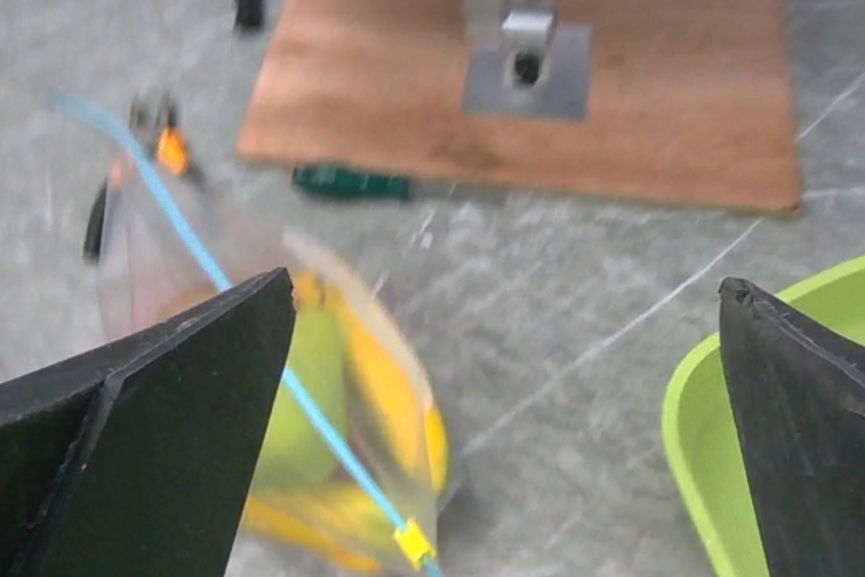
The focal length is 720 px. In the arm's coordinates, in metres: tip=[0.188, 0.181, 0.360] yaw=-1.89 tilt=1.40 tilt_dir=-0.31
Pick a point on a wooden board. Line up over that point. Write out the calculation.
Wooden board: at (683, 136)
Spot straight below the gripper: (524, 507)
Gap right in the picture ≈ 0.125 m
Gap up in the picture ≈ 0.273 m
Picture right, in the arm's axes = (cos(yaw), sin(yaw)) = (cos(-1.89), sin(-1.89)) = (-0.314, -0.949)
Picture up, in the arm's axes = (-sin(yaw), cos(yaw)) = (0.949, -0.314)
Move = gap right × picture right + gap up × picture up = 0.125 × (-0.314, -0.949) + 0.273 × (0.949, -0.314) = (0.220, -0.204) m
New position = tip + move = (0.188, 0.181) + (0.220, -0.204) = (0.408, -0.023) m
Distance to move = √(0.220² + (-0.204)²) = 0.300 m
Lined up before moving (within 0.02 m)? 0.300 ≥ 0.02, so no
